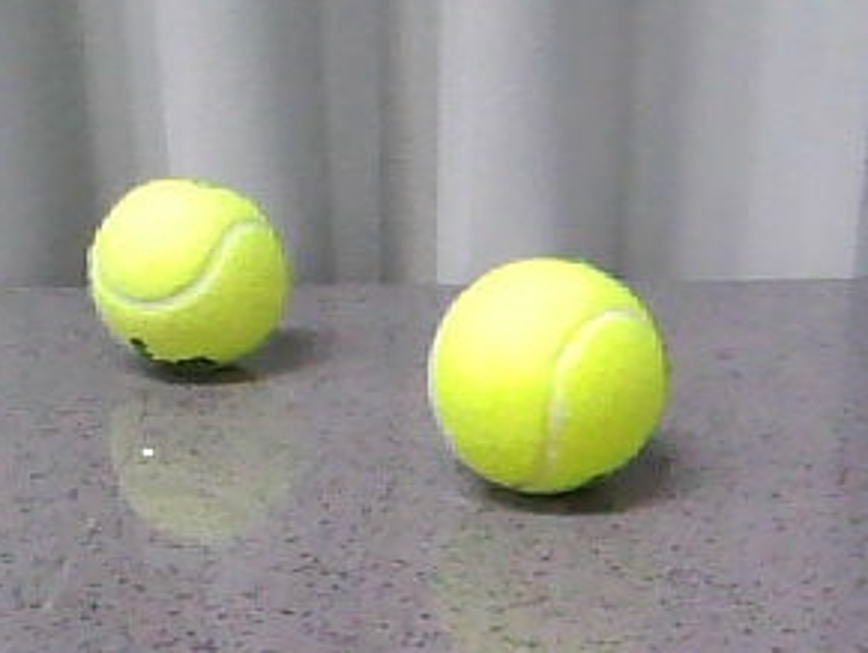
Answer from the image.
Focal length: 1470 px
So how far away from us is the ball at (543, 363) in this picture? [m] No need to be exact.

Looking through the camera, the ball at (543, 363) is about 0.39m away.

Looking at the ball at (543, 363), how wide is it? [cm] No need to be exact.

From the image, the width of the ball at (543, 363) is estimated at 7cm.

